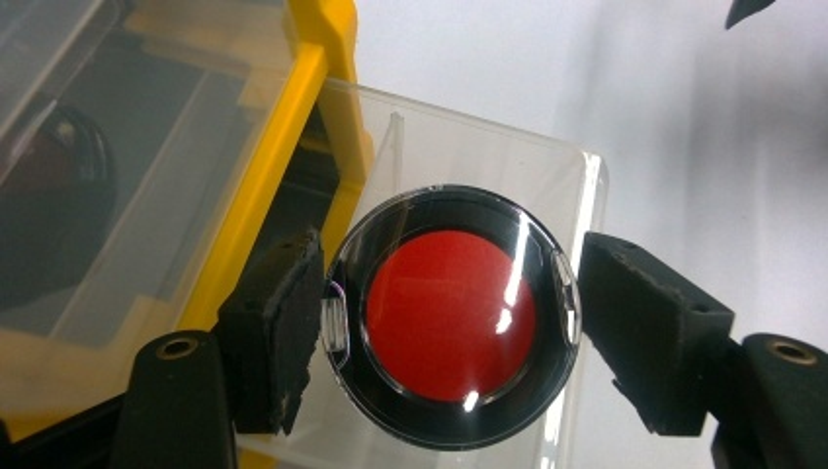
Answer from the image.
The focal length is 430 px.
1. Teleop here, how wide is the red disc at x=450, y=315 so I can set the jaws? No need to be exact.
around 0.03 m
